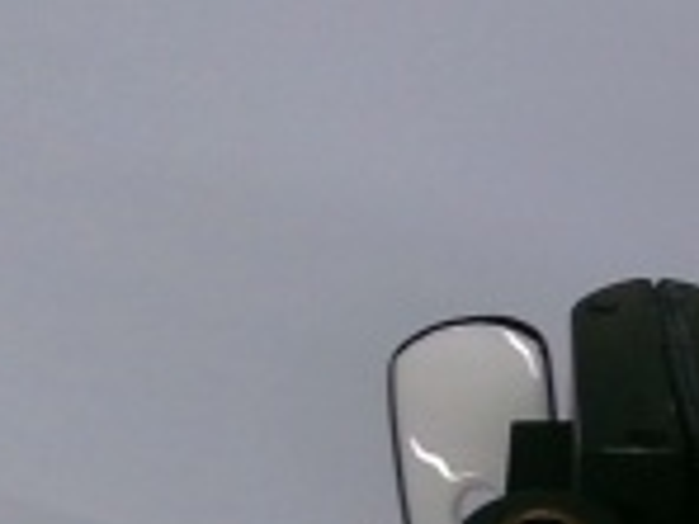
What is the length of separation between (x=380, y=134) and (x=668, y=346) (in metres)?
0.153

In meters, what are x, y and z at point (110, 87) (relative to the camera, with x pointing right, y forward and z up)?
(-0.055, 0.264, 0.041)

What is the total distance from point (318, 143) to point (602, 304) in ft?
0.458

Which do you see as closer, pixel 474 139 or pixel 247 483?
pixel 247 483

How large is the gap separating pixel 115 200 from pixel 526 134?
93 millimetres

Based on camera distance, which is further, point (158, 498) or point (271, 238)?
point (271, 238)

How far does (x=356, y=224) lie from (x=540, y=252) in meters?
0.041

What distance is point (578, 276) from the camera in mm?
214

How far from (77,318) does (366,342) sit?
0.061m

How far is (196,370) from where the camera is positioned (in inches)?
8.58

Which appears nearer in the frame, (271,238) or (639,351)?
(639,351)

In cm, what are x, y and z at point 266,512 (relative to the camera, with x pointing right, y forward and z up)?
(-1.5, 19.8, -4.8)

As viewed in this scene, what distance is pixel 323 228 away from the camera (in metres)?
0.232

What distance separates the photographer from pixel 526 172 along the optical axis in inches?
9.07

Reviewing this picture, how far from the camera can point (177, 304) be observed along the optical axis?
0.228 meters

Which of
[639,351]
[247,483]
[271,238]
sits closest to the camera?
[639,351]

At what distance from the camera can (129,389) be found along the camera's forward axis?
0.218 metres

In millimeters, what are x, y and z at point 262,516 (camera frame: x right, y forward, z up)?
(-16, 198, -48)

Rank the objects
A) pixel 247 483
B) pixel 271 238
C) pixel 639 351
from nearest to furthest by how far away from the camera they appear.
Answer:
pixel 639 351
pixel 247 483
pixel 271 238

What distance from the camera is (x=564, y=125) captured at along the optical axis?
23.6 cm

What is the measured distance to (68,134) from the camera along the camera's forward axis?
10.16 inches

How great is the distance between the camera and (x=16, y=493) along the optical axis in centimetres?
21.0

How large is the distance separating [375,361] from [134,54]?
0.106 metres
